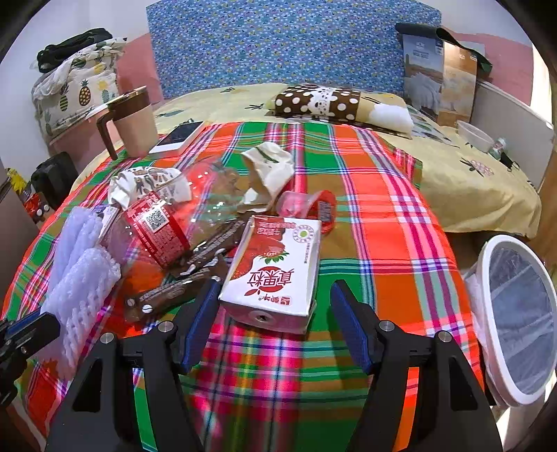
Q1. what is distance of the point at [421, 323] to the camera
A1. ~12.0 cm

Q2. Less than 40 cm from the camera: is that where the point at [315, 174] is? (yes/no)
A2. yes

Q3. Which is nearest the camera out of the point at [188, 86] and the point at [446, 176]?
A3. the point at [446, 176]

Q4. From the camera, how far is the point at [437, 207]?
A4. ~45.9 cm

